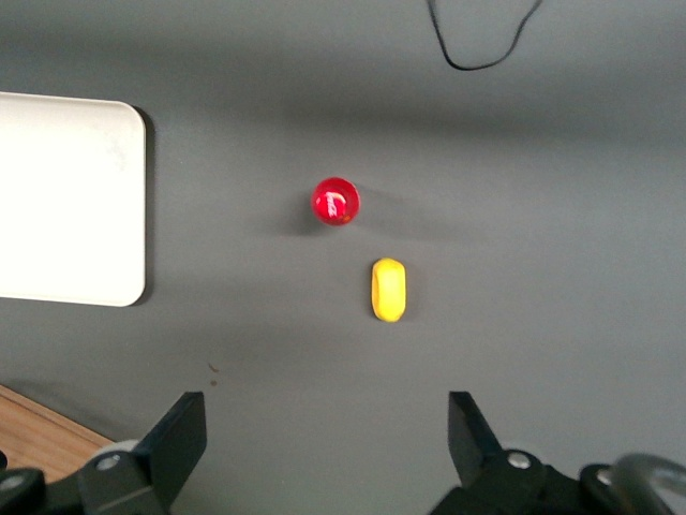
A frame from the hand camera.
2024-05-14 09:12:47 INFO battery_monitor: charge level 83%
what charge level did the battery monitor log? 83%
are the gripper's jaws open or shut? open
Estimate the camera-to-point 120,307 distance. 566 mm
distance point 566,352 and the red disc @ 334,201 418 mm
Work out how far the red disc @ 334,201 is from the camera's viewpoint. 362 mm
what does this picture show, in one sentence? it's a view past a black gripper at a grey surface with a small red object, a small yellow one and part of a white panel or tray on it.
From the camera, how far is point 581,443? 590 mm
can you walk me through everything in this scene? a shiny red round object and a small yellow object sit near the middle of a plain grey surface, with part of a white rounded-corner panel or tray at the left. black gripper parts show along the bottom edge, with a bit of wood in the lower left corner. a thin dark cable loops in from the top.
